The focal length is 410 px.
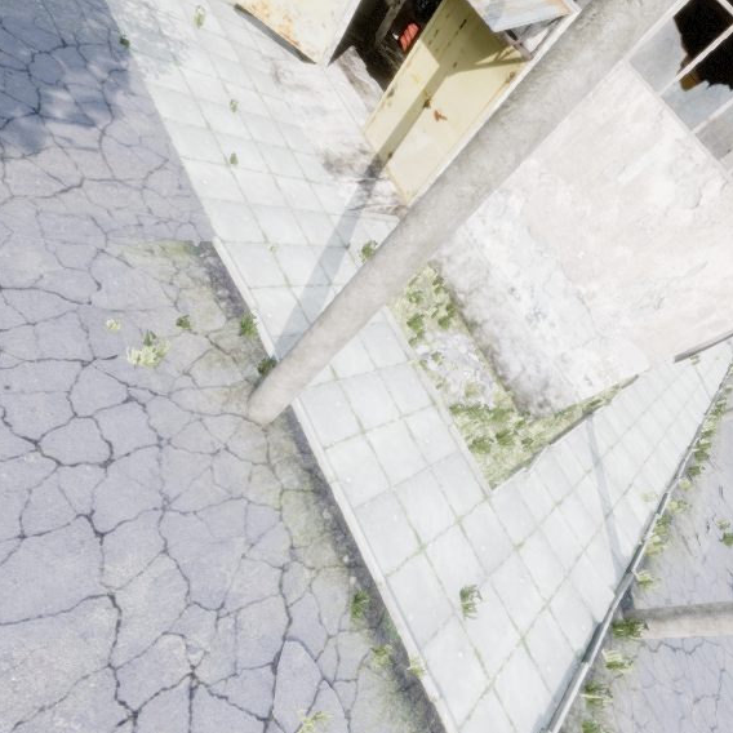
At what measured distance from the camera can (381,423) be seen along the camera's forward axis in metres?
7.17

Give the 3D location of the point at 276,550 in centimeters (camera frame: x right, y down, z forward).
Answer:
(-111, 229, 510)

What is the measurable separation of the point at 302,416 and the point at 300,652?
2.92m

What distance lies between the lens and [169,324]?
5803 mm

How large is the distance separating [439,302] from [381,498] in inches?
222

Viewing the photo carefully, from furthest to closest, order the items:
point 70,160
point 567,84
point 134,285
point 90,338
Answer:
point 70,160, point 134,285, point 90,338, point 567,84

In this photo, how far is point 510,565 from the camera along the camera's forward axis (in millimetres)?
7222

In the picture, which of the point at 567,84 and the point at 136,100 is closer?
the point at 567,84

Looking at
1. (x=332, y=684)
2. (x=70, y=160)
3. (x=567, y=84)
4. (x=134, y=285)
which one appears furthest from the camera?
(x=70, y=160)

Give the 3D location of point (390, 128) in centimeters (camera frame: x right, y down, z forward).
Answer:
(64, -636, 1112)

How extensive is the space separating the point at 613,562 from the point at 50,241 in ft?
38.9

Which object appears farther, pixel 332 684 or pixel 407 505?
pixel 407 505

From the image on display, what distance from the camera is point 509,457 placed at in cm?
845

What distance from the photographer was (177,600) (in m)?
4.27

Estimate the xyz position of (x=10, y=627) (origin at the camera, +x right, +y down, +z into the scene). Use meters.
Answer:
(-3.05, 2.25, 3.51)

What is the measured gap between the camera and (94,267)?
562 centimetres

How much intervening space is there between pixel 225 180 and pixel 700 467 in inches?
711

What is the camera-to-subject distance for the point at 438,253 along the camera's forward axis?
1075 cm

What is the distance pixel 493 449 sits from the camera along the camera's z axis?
8.62 meters

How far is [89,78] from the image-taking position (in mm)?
7369

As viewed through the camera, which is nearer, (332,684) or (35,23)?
(332,684)

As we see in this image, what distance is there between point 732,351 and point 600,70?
39.6 m

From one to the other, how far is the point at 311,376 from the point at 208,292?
2.59 m
